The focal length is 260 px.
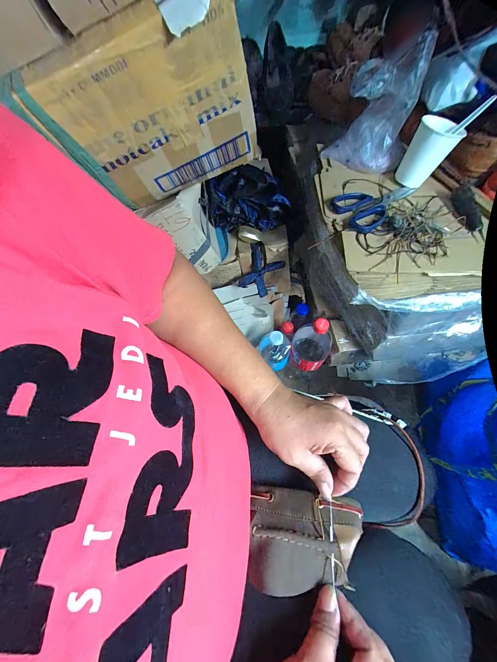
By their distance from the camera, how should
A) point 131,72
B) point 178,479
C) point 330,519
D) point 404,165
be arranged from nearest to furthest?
point 178,479
point 330,519
point 131,72
point 404,165

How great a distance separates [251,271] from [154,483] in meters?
0.494

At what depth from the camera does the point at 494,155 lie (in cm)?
43.5

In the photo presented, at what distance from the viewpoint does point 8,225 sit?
0.123m

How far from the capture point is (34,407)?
0.118 metres

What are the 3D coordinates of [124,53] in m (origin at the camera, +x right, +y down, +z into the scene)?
(-0.125, -0.280, 0.260)

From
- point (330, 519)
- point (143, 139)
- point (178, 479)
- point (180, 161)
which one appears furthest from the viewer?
point (180, 161)

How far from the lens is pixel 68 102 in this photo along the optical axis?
28.2 cm

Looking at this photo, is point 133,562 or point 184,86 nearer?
point 133,562

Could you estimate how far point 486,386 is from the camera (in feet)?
1.537

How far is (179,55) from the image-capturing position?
274 mm

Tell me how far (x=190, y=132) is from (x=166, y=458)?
406mm

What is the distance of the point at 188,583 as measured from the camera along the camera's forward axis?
15.1 centimetres

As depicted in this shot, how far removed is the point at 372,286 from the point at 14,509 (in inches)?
17.36

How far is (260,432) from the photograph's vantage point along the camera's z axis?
0.263 meters

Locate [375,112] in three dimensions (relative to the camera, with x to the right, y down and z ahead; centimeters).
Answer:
(22.2, -38.0, 44.8)

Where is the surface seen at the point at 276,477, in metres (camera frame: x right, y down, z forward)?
(0.031, 0.162, 0.284)

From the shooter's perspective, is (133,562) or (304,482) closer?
(133,562)

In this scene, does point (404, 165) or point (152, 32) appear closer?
point (152, 32)

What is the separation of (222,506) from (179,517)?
0.054m

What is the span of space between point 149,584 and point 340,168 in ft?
2.035

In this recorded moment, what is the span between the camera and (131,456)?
0.135m

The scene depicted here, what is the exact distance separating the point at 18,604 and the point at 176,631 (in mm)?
84
